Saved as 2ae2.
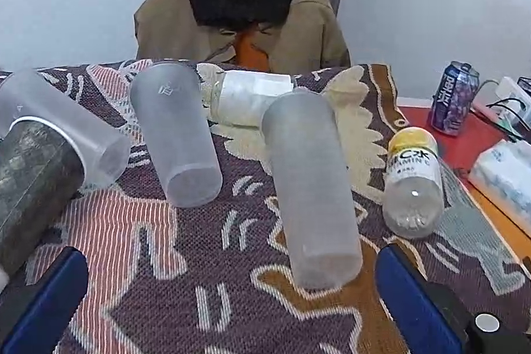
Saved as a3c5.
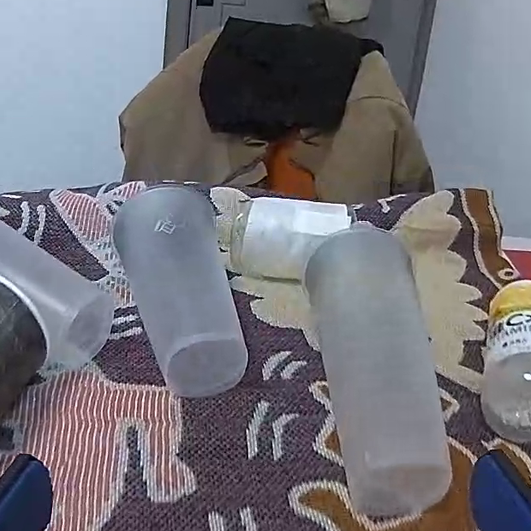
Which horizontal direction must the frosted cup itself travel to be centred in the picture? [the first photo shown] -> Right.
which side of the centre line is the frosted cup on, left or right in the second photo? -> Left.
